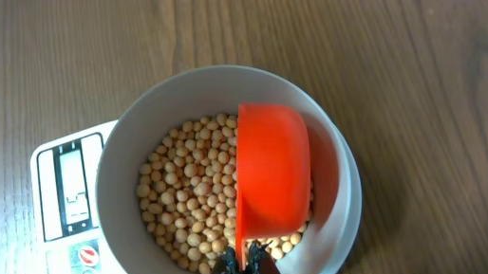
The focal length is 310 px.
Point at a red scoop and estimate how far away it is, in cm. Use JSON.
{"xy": [272, 147], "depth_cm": 12.3}
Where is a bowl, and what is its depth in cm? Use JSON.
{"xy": [205, 91], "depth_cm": 17.0}
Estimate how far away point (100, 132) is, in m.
0.221
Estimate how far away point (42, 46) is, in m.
0.268
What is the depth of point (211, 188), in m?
0.177
